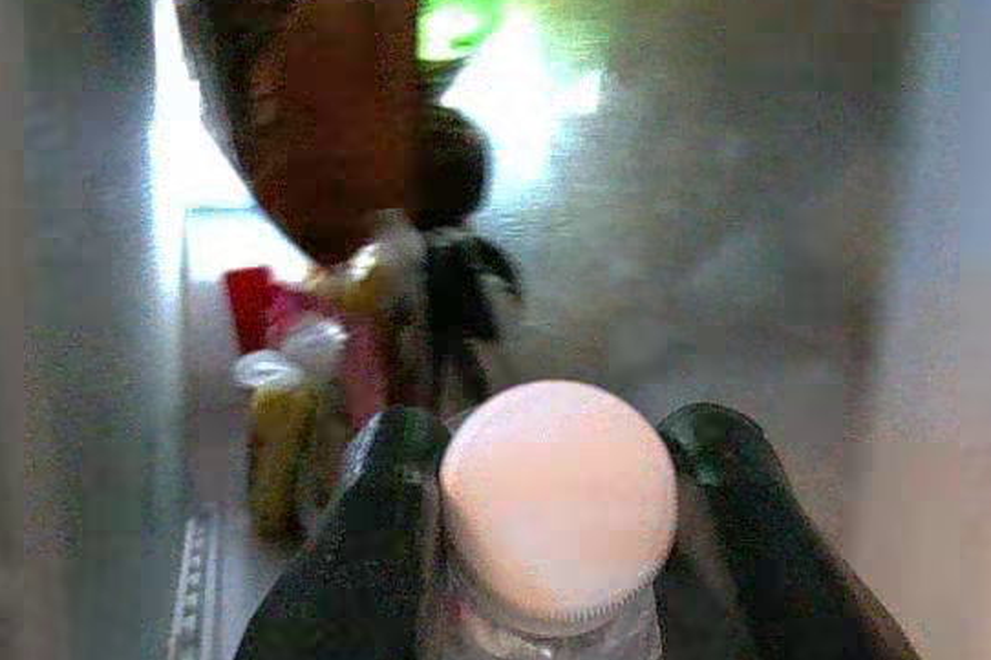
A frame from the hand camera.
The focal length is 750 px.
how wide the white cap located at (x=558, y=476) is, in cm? I'd estimate 2.5 centimeters.
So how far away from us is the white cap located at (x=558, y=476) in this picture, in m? Close to 0.081 meters.
